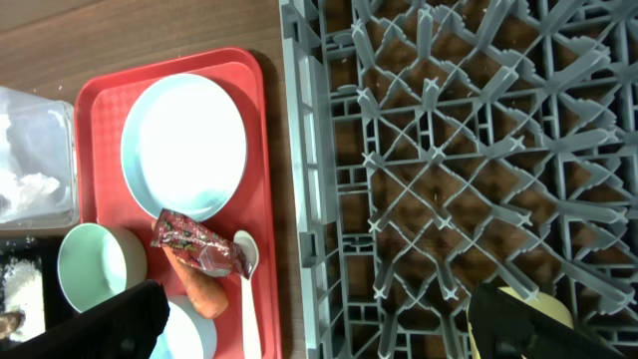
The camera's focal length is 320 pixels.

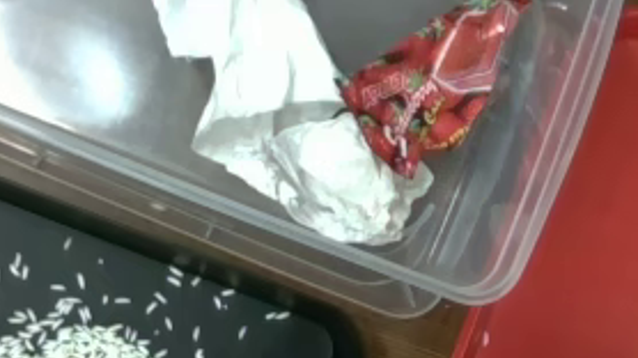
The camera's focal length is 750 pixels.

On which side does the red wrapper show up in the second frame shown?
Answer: Right.
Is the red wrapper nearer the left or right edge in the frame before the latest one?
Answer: Left.
